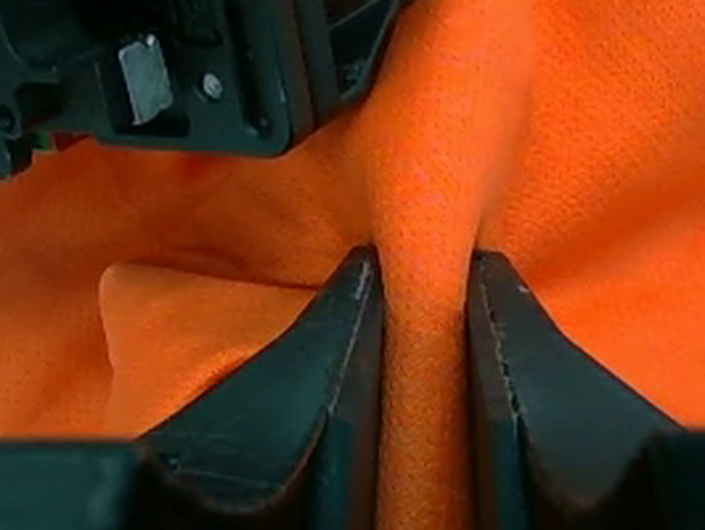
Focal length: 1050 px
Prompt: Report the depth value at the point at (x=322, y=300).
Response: 12.1 centimetres.

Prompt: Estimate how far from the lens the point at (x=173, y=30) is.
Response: 11.9 centimetres.

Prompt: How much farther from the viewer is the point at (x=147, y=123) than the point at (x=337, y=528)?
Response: 4.4 centimetres.

